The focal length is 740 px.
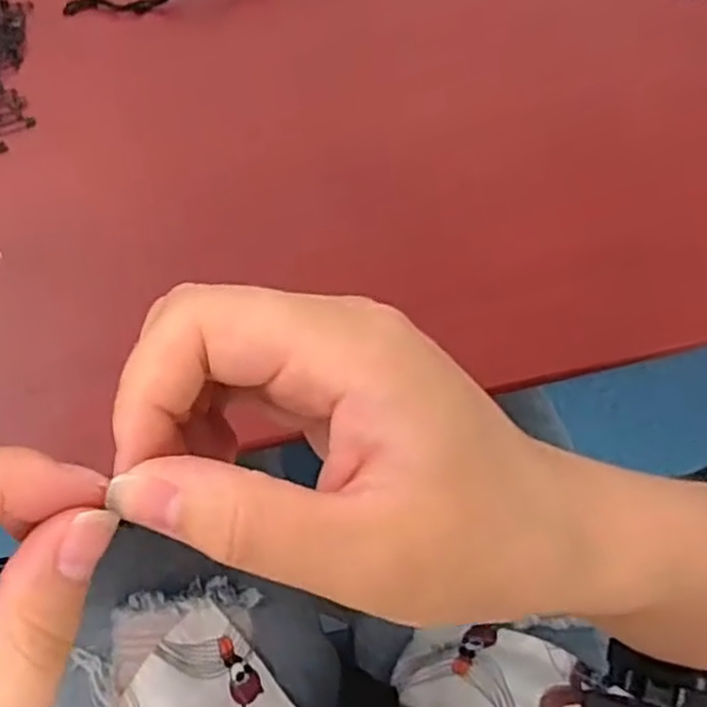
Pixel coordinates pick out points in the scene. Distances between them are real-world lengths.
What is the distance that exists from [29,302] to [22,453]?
158mm

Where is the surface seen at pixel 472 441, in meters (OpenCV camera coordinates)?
(0.023, 0.019, 0.163)

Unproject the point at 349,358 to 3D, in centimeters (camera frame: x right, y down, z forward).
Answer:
(-0.2, 0.1, 15.2)

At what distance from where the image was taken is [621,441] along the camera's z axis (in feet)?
4.10

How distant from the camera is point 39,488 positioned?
138 mm

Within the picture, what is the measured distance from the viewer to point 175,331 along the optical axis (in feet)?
0.49

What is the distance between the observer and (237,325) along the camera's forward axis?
15.1cm

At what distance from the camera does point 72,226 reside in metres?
0.29

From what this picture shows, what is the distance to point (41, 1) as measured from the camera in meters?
0.32

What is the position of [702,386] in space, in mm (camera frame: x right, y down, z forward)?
(513, 52, 1271)

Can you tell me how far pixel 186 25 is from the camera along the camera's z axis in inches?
13.38

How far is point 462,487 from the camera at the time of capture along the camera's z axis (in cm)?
16.0

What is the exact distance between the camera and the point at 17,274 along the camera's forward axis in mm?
279
